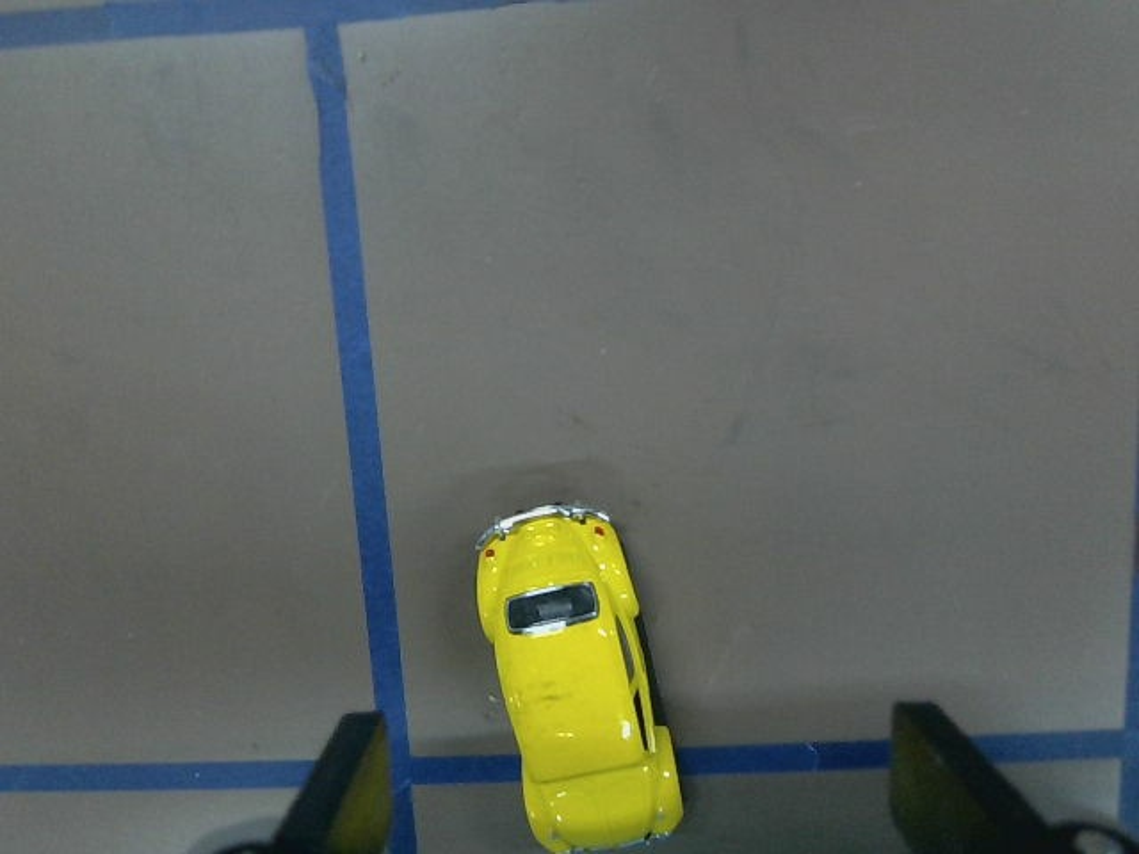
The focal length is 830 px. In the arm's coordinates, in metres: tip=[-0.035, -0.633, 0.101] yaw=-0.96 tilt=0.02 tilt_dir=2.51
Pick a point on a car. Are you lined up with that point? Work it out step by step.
Car: at (559, 609)
Going straight down, the gripper lands at: (620, 597)
Error right in the picture: about -0.017 m
Error up in the picture: about -0.002 m
Picture right, in the arm's axes = (cos(yaw), sin(yaw)) = (cos(-0.96), sin(-0.96)) = (0.574, -0.819)
Picture up, in the arm's axes = (-sin(yaw), cos(yaw)) = (0.819, 0.574)
Move = error right * picture right + error up * picture up = -0.017 * (0.574, -0.819) + (-0.002) * (0.819, 0.574) = (-0.011, 0.013) m
Goal = tip + move = (-0.035, -0.633) + (-0.011, 0.013) = (-0.046, -0.620) m
Distance to move = sqrt((-0.011)^2 + 0.013^2) = 0.017 m
Lined up (within 0.02 m)? 0.017 < 0.02, so yes
